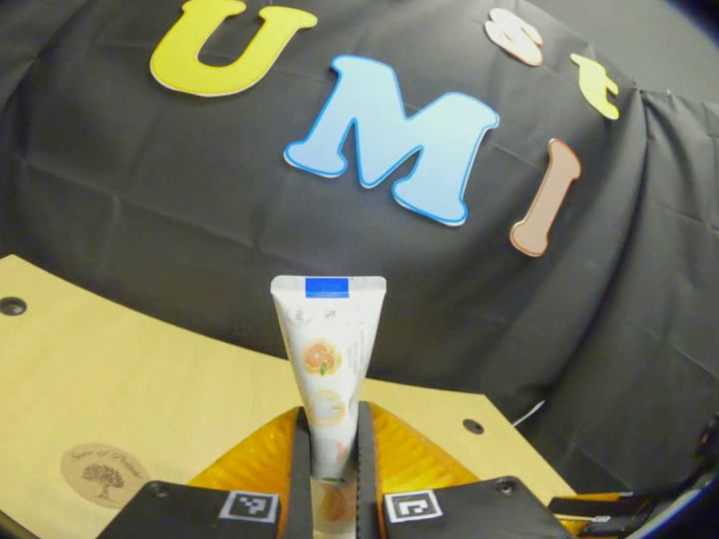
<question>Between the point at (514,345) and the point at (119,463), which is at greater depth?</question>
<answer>point at (514,345)</answer>
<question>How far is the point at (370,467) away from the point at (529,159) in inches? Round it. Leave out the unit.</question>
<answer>34</answer>
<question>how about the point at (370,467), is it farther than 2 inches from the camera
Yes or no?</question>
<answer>yes</answer>
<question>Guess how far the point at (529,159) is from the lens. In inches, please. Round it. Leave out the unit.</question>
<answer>28</answer>
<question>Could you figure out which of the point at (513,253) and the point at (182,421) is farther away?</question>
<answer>point at (513,253)</answer>
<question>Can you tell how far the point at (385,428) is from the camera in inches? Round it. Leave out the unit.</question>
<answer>4</answer>
